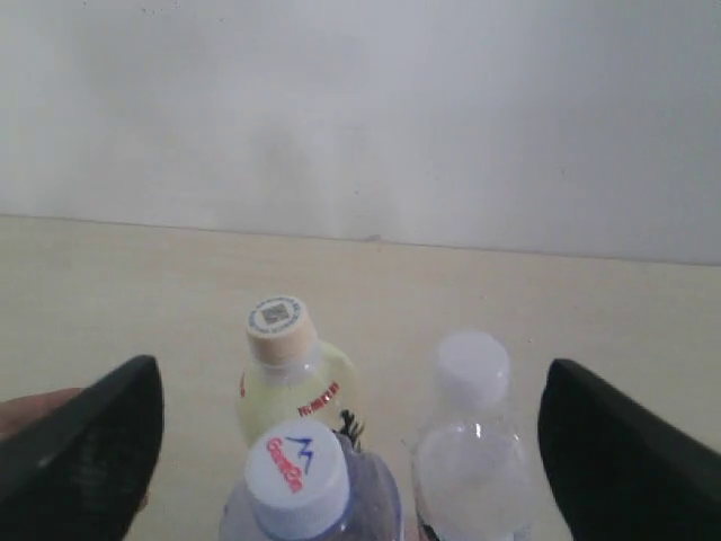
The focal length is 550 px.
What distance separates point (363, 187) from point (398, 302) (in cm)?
14.9

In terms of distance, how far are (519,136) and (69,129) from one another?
0.585m

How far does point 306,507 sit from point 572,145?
48.1 centimetres

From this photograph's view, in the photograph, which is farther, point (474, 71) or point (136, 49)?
point (136, 49)

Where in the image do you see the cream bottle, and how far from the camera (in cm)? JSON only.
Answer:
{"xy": [299, 396], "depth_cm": 26.0}

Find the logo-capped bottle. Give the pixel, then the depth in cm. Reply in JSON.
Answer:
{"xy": [294, 472], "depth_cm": 17.3}

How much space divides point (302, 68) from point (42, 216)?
55.6 centimetres

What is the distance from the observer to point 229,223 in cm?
76.8

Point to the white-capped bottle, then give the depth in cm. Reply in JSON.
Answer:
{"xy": [471, 372], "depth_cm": 23.1}

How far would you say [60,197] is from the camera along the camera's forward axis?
84.7 cm

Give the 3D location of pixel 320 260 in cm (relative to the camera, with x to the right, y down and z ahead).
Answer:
(-4.8, 1.6, 68.7)

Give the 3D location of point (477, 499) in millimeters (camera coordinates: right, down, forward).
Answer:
(54, 116, 258)

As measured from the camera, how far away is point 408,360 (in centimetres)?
52.6

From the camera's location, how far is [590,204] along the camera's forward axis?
584mm

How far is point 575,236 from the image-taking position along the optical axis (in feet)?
2.006

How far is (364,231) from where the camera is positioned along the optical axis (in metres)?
0.701

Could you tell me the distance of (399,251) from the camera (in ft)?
2.230

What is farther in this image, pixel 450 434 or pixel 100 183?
pixel 100 183

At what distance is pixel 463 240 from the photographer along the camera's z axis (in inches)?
26.07

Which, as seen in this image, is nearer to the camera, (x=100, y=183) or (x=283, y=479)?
(x=283, y=479)
